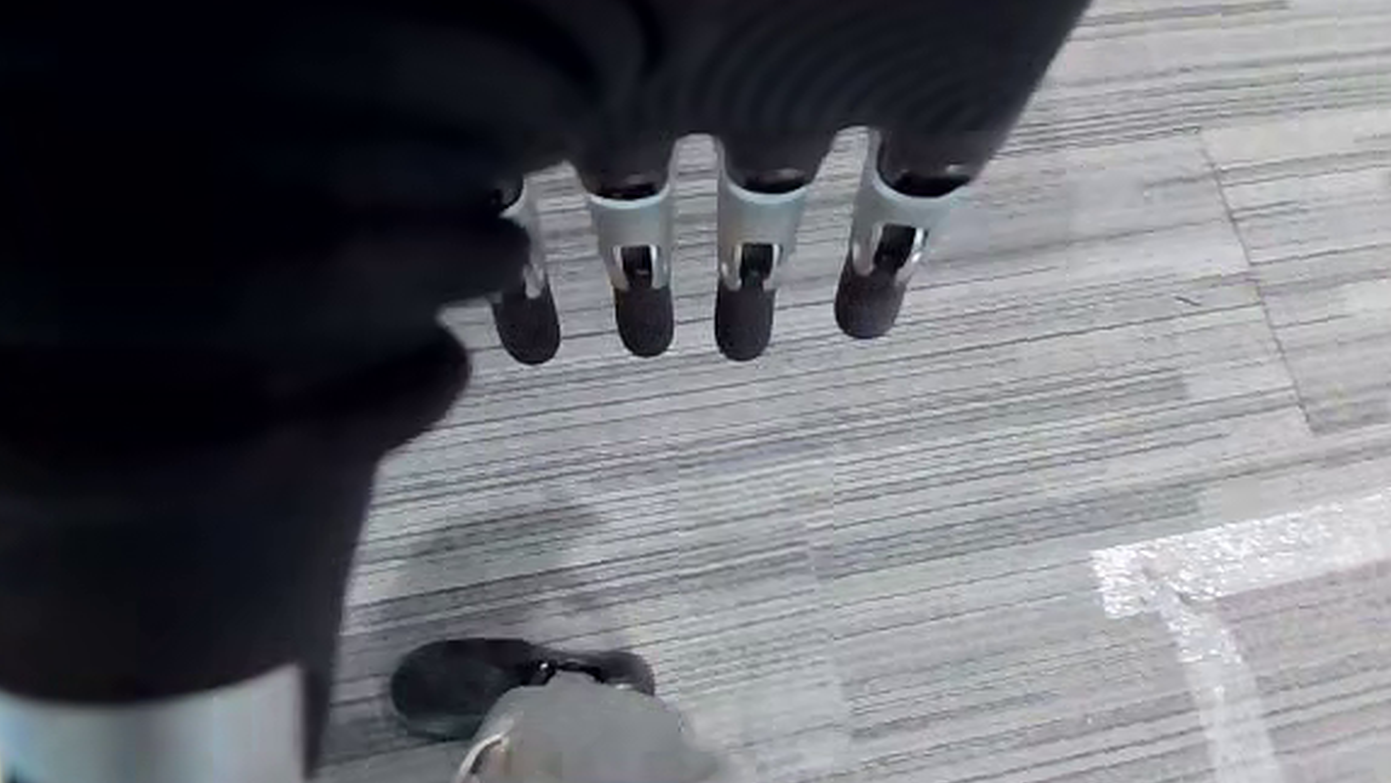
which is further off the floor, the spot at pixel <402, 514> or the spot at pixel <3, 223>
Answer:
The spot at pixel <3, 223>.
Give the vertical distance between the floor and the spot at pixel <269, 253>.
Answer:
Approximately 57.3cm.
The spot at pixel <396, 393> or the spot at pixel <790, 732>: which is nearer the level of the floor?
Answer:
The spot at pixel <790, 732>.
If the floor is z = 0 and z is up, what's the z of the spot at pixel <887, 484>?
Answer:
Approximately 0.0cm.
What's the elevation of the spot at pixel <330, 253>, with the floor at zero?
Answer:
Approximately 57.0cm.
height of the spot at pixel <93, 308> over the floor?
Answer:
Approximately 57.8cm.
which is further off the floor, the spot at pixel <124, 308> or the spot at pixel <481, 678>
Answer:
The spot at pixel <124, 308>.
